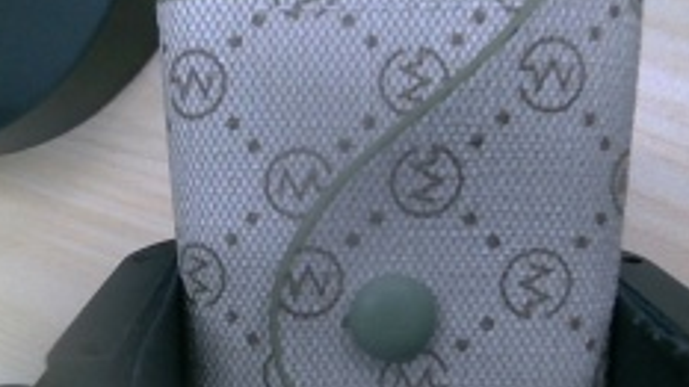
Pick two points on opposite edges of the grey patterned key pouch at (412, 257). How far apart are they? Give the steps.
Real span ≈ 5.1 cm
Opposite edges: (181, 257), (619, 257)
Span in pixels = 619 - 181 = 438 px
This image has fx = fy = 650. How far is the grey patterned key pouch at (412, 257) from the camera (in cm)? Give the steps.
Distance = focal length · real span / span in pixels = 650 · 5.1 / 438 = 7.6 cm
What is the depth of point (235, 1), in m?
0.069
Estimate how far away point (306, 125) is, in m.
0.070
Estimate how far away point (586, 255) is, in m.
0.072
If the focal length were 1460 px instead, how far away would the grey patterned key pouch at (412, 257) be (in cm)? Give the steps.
Distance = focal length · real span / span in pixels = 1460 · 5.1 / 438 = 17.0 cm
